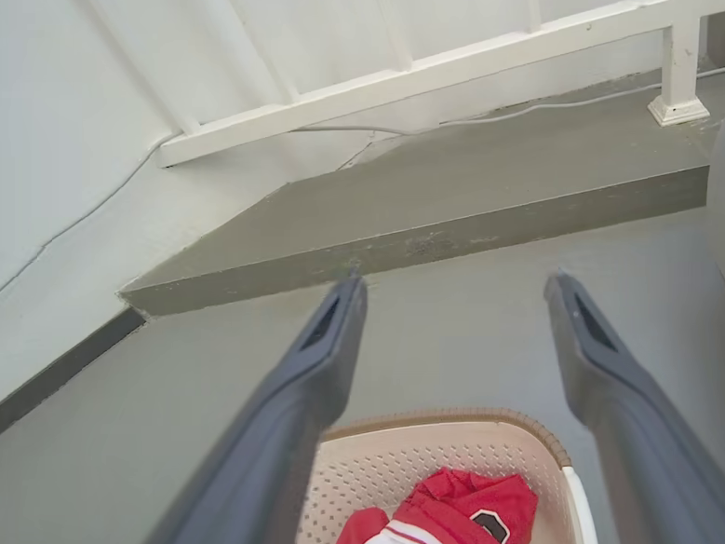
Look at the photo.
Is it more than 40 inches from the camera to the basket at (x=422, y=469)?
no
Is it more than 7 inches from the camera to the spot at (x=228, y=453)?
no
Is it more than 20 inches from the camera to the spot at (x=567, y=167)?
yes
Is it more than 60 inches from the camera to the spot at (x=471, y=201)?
no
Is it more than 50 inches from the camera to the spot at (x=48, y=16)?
no
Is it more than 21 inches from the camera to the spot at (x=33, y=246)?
yes
